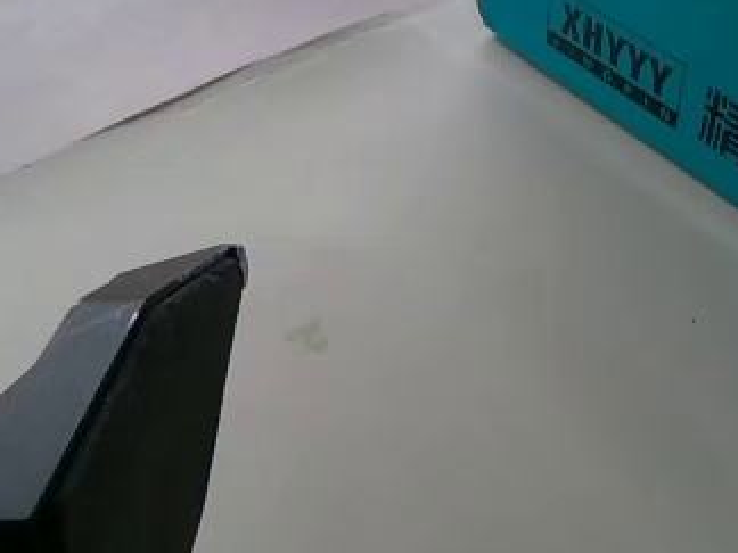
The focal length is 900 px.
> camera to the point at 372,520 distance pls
20.0 cm
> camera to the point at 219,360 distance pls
9.8 cm
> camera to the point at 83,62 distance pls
33.1 cm
